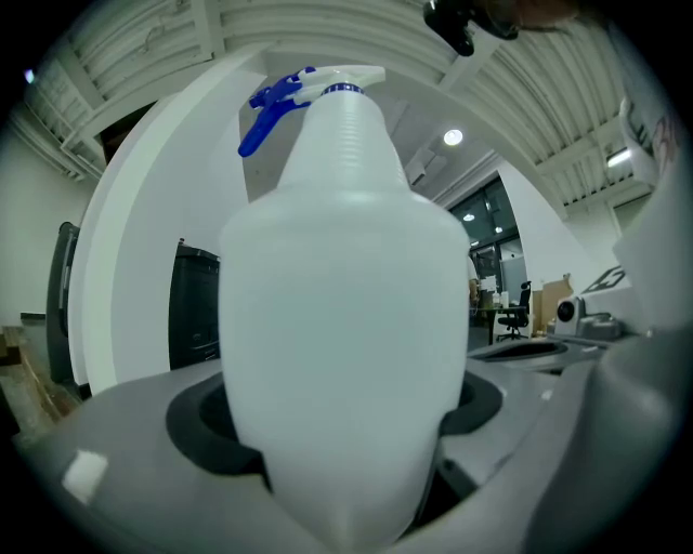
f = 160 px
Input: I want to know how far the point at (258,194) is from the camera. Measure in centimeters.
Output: 600.0
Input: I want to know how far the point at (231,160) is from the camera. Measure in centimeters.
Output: 174.6
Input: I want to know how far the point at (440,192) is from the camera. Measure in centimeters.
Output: 502.6
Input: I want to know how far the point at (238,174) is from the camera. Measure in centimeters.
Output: 211.8
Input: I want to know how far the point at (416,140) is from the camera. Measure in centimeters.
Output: 384.3
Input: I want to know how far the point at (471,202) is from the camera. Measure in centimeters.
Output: 462.0
